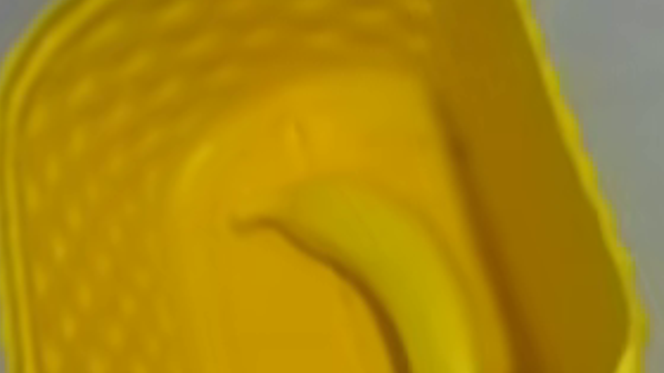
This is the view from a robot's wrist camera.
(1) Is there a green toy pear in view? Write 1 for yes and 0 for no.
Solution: 0
(2) From where this photo was taken, how far away is the spot at (x=145, y=298)?
Solution: 0.363 meters
(3) Please identify which of the spot at (x=62, y=359) and the spot at (x=458, y=205) is nearest the camera.
Solution: The spot at (x=62, y=359)
(4) Can you see the banana? Write 1 for yes and 0 for no.
Solution: 1
